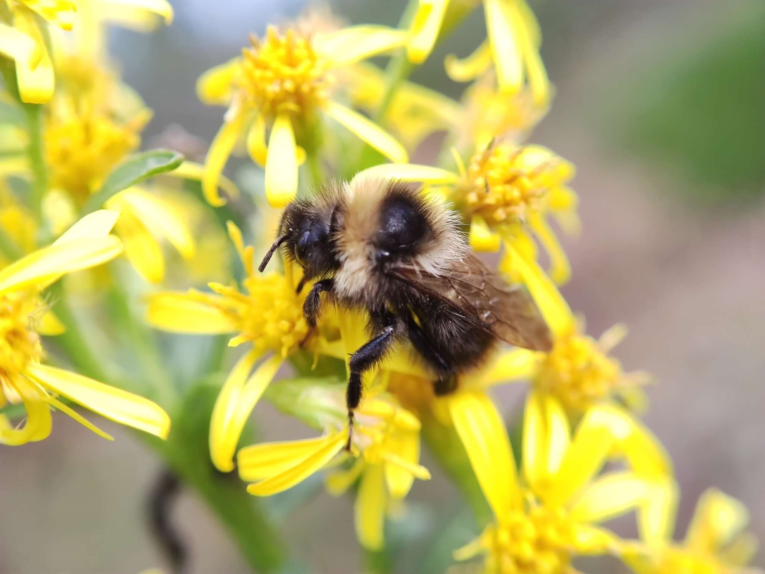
the depth at the bumblebee at (403, 278)? Use cm. No need to be exact. Leave out the unit.
5

If I'm looking through this camera, how far away is the yellow flower at (251, 325)? Use cm. No need to be exact. Leave out the unit.
5

